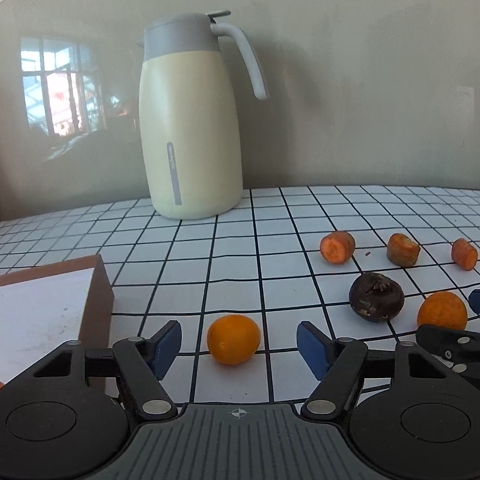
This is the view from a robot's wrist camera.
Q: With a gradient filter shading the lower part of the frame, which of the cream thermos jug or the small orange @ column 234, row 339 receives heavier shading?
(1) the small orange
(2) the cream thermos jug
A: (1) the small orange
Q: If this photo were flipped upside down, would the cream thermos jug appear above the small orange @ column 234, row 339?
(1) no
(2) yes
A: (1) no
